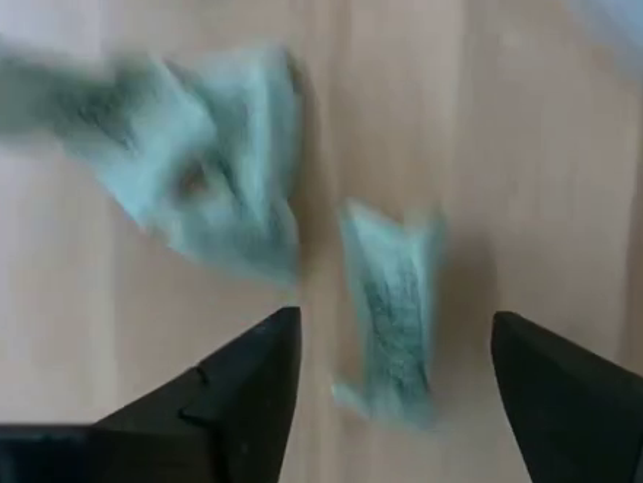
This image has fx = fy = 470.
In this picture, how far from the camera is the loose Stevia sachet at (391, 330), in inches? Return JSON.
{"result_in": 4.7}
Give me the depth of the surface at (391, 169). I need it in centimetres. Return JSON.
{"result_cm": 12.2}
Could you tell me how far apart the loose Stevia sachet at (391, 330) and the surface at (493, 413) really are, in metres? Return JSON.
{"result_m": 0.037}
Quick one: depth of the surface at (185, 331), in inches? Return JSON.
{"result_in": 5.4}
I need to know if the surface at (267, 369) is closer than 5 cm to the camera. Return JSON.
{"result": false}
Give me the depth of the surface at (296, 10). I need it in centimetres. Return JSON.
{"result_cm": 12.3}
